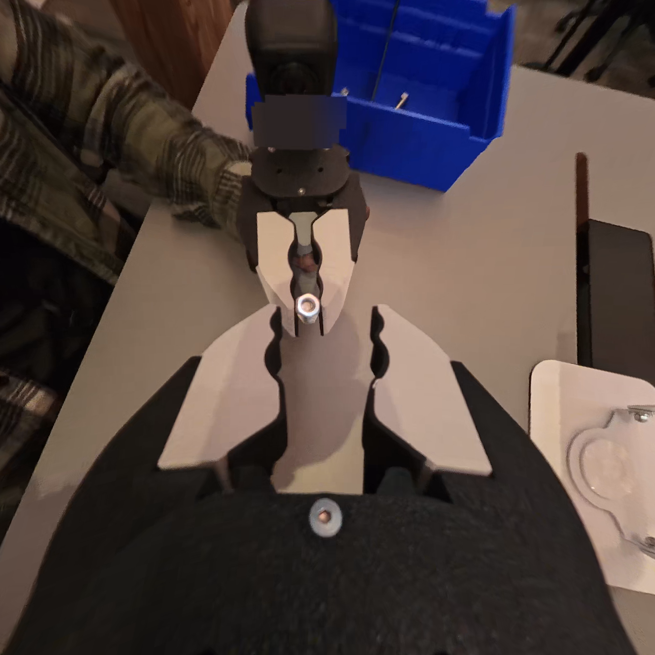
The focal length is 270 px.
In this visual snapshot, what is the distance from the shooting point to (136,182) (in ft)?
1.118

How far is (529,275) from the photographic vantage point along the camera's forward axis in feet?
1.222

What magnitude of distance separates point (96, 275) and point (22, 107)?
16.7 centimetres

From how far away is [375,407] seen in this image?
0.075 metres

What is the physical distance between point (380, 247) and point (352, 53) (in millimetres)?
316

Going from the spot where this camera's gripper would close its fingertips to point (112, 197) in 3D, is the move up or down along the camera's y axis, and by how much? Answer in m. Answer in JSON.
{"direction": "up", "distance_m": 0.201}

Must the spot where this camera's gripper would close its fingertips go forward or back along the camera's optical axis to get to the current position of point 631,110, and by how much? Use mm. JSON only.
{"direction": "forward", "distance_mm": 315}

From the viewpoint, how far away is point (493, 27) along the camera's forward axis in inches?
14.22

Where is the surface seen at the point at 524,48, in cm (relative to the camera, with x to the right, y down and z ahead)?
(112.5, -159.4, 157.2)

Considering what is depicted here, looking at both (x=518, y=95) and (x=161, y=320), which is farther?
(x=518, y=95)

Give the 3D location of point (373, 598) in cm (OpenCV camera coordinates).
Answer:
(0.7, 4.0, 4.0)

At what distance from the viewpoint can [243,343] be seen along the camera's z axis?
0.098m

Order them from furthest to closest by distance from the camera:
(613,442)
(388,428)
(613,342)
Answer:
(613,342)
(613,442)
(388,428)

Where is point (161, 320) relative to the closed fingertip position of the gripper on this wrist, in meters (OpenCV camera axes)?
(-0.195, 0.001, 0.181)

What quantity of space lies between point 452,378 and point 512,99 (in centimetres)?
58.9

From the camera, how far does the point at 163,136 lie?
0.300 meters

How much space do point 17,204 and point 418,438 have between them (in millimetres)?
376

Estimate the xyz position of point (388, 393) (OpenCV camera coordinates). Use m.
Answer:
(0.018, 0.019, 0.079)

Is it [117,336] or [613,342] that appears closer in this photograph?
[117,336]

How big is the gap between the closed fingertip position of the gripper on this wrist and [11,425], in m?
0.336

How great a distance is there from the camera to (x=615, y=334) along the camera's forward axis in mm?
359

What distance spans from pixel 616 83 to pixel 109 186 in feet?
8.322

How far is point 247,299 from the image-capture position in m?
0.338

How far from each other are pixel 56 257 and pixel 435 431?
41.0cm

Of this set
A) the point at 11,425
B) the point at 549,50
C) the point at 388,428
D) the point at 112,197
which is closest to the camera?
the point at 388,428

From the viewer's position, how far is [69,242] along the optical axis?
0.980ft

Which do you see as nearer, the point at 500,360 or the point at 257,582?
the point at 257,582
